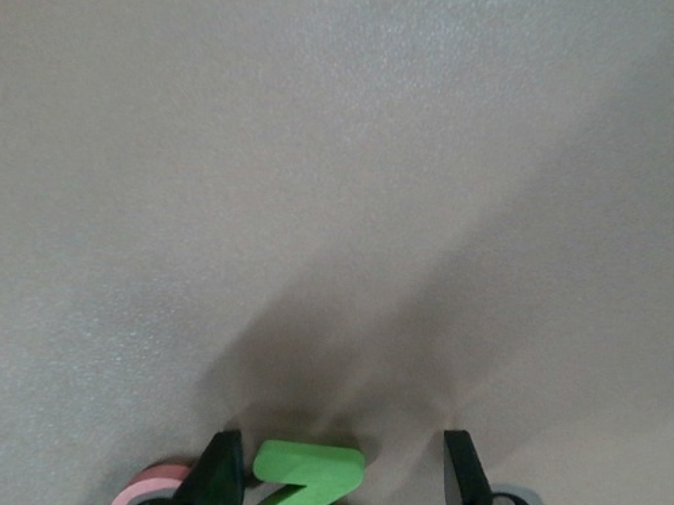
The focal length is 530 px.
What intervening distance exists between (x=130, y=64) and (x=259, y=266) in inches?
2.50

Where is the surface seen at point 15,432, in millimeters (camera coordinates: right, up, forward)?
(-94, -53, 159)

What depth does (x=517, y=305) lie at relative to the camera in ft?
0.485

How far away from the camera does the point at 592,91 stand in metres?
0.140

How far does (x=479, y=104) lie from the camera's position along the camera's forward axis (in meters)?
0.142

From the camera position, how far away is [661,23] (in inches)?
5.38

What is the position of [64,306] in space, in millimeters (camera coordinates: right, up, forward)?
(-77, -15, 153)

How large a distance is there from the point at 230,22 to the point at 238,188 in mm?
44

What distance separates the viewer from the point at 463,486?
120mm

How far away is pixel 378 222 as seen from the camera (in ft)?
0.481

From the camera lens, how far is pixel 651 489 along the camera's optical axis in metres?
0.153

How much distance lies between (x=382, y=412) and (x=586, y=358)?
6.3 cm

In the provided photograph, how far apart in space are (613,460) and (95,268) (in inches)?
6.43

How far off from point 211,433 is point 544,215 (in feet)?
0.380

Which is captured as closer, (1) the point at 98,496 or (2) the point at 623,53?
(2) the point at 623,53

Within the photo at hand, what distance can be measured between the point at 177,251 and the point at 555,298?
10.8cm

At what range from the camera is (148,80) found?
0.475ft

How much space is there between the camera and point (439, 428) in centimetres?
15.3

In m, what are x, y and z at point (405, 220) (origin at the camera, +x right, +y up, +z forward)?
(0.019, 0.009, 0.146)
